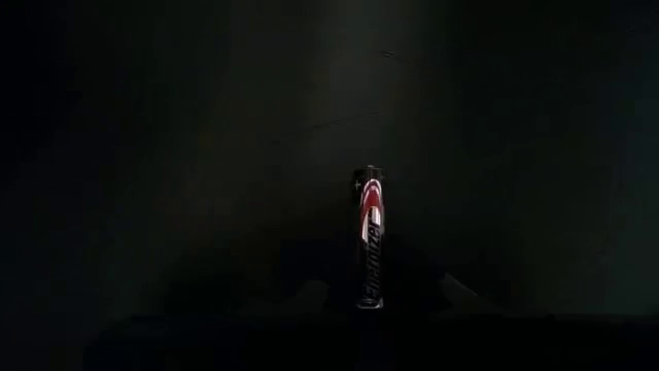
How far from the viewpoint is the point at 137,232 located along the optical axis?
3.77 inches

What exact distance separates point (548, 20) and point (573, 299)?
0.284 feet

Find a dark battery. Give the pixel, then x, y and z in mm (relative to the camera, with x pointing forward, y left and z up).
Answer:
[370,237], at (96, -11, -15)

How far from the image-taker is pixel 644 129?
0.104 metres

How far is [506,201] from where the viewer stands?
9.9 cm

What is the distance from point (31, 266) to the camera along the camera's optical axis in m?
0.094

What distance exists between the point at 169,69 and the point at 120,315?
0.072 m

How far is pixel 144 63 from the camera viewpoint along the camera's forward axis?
0.100 meters

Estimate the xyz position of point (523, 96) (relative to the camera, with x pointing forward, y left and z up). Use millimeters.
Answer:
(103, -60, 28)

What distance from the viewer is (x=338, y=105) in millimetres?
96

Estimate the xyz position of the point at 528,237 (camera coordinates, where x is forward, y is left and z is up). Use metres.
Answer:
(0.097, -0.058, -0.015)

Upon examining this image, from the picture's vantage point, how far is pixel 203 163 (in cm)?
9.9

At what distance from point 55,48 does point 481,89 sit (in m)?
0.130

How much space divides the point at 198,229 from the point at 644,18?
154mm

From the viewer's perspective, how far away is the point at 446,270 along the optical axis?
0.096 metres
